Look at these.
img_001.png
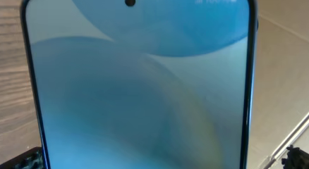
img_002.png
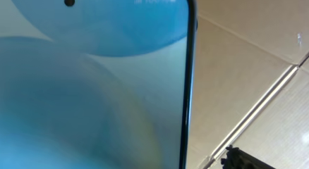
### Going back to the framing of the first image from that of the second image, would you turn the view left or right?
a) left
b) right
a

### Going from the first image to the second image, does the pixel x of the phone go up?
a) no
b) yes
a

